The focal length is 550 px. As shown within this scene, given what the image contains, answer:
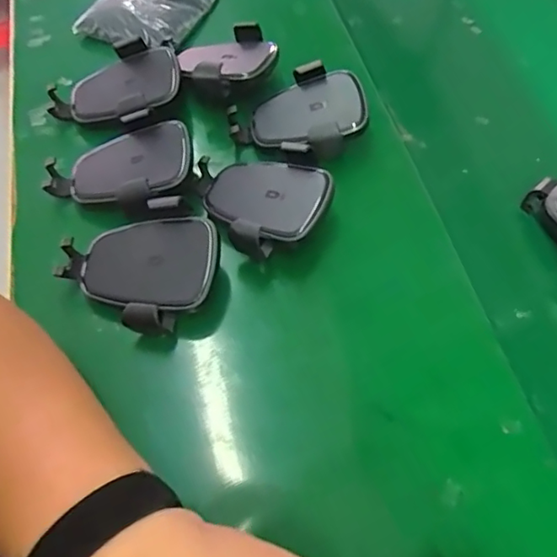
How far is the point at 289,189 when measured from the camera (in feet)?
1.389

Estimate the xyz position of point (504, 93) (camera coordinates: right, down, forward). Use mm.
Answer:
(226, -186, 531)

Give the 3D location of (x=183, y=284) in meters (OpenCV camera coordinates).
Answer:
(-0.064, 0.003, 0.376)

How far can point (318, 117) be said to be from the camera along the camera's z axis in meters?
0.460

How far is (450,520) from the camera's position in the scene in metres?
0.358

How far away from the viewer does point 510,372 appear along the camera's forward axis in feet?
1.255

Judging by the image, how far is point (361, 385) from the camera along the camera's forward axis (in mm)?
377

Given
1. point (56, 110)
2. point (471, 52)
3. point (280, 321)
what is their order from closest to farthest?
point (280, 321), point (56, 110), point (471, 52)

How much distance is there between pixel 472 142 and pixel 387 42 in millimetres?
156

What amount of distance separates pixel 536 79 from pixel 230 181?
336 mm

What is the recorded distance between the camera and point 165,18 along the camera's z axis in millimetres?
546

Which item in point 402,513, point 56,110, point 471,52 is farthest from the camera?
point 471,52

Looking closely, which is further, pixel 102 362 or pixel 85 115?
pixel 85 115

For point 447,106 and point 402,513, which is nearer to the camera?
point 402,513

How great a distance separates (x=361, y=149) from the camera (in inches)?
17.89

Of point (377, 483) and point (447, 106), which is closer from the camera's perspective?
point (377, 483)

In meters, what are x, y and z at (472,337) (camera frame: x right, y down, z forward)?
(0.136, 0.040, 0.389)

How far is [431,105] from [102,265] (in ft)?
1.114

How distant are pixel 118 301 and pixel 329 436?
169mm

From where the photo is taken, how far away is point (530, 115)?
20.24 inches

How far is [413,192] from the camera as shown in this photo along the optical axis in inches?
17.84

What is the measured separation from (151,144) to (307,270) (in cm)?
16.2

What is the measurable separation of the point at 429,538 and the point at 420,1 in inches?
21.98
